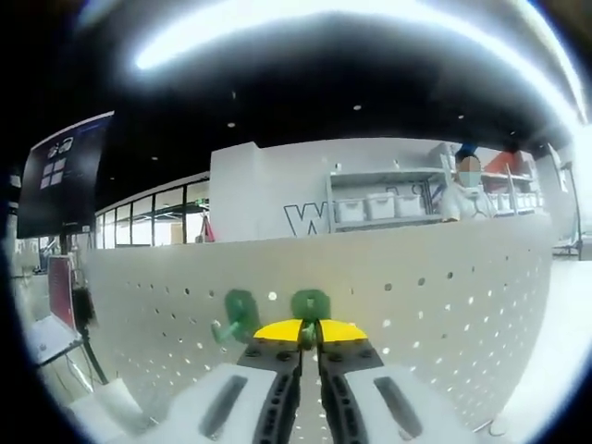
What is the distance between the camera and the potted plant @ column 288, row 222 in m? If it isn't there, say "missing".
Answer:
missing
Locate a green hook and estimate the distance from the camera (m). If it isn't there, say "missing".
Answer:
column 310, row 303, 0.12 meters
